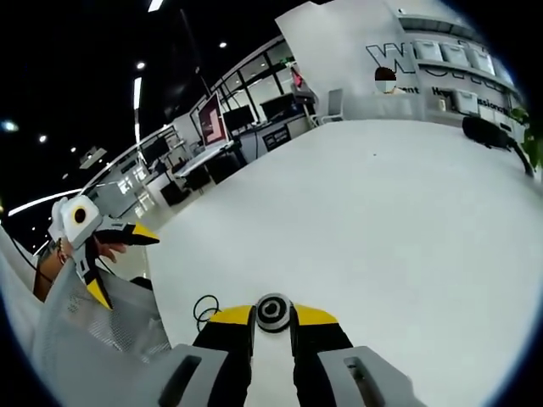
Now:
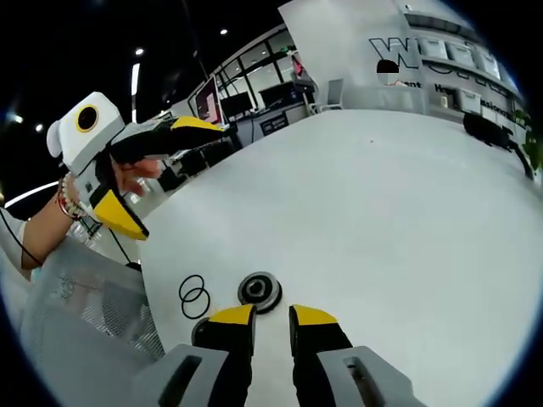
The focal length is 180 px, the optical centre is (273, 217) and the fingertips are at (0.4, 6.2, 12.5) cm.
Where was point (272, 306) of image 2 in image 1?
[286, 326]
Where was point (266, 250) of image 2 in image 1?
[274, 265]
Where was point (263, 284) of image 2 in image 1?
[278, 305]
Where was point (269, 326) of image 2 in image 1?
[283, 343]
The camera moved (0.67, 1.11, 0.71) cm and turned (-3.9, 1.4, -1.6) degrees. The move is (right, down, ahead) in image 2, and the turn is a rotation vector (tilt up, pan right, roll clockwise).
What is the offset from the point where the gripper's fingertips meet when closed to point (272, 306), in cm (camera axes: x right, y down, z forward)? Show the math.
In image 1: (286, 326)
Lens distortion: too large to triangulate
Depth ≈ 15.2 cm
Right of the camera ≈ 0.0 cm
Down from the camera ≈ 8.2 cm
From the fingertips = (right, down, depth) - fingertips = (0.0, 8.2, 15.2) - (0.4, 6.2, 12.5) = (-0.4, 2.0, 2.7) cm
Between the fingers? no
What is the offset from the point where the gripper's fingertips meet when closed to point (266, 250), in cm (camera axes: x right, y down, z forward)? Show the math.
In image 1: (274, 265)
Lens distortion: small
Without the rotation = (274, 265) rotated by (3.9, -1.4, 1.6) degrees = (268, 252)
Disparity in x = 268 - 266 = 2 px, too small to triangulate
Depth ≈ 22.4 cm
Right of the camera = (x - centre x) × depth / focal length = (266 - 273) × 22.4 / 180 = -0.9 cm
Down from the camera = (y - centre y) × depth / focal length = (250 - 217) × 22.4 / 180 = 4.1 cm
From the fingertips = (right, down, depth) - fingertips = (-0.9, 4.1, 22.4) - (0.4, 6.2, 12.5) = (-1.3, -2.1, 9.9) cm
Between the fingers? no
